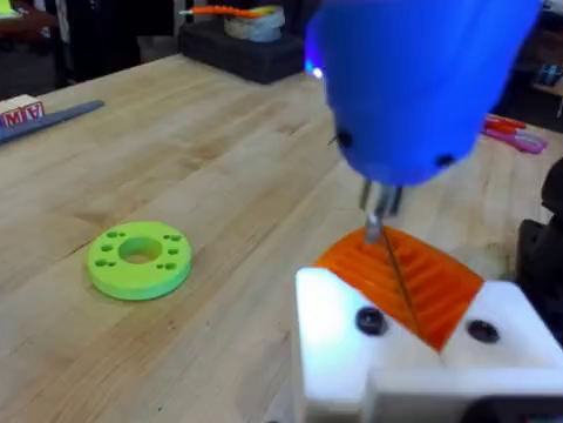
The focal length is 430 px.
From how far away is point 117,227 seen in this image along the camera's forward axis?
1.317ft

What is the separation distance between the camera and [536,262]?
418 millimetres

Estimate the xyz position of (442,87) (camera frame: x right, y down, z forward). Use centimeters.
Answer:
(3.1, -2.3, 8.1)

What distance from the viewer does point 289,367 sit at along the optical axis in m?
0.327

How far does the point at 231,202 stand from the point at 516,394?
415 millimetres

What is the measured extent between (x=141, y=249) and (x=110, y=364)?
119mm

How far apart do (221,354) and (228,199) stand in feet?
0.696

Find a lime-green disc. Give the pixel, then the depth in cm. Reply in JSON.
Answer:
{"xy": [140, 259], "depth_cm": 39.5}

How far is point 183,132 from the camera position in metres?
0.620

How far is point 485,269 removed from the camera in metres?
0.458

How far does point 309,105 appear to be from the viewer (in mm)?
771

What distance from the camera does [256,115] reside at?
706mm

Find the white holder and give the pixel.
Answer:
[323,335]

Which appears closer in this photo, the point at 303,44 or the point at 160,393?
the point at 160,393

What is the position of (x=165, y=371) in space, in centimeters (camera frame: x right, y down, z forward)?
(-8.4, 11.6, 30.9)

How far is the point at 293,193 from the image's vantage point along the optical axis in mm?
528

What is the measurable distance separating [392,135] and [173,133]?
56.1cm

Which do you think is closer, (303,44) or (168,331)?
(168,331)

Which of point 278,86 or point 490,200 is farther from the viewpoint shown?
point 278,86
